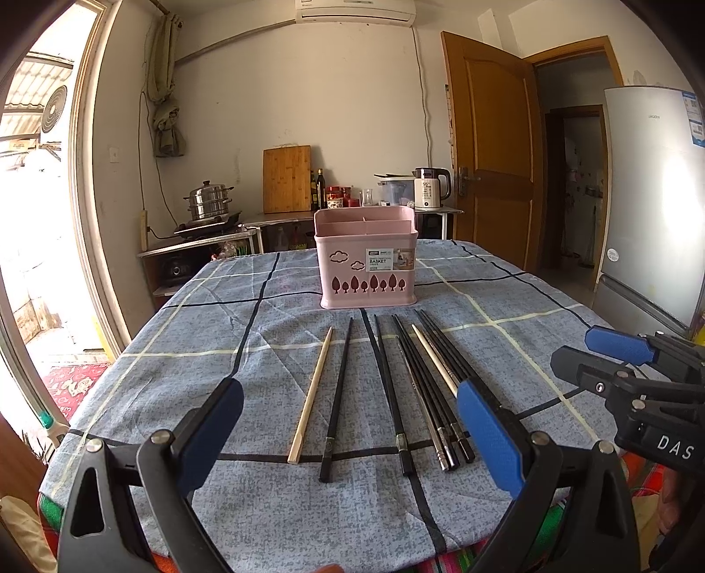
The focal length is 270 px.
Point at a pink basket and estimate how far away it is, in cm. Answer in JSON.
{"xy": [365, 247], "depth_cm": 37.1}
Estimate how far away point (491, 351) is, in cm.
27.9
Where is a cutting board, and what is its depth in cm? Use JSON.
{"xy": [285, 165], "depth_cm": 152.1}
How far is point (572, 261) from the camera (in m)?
2.645
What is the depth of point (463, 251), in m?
0.667
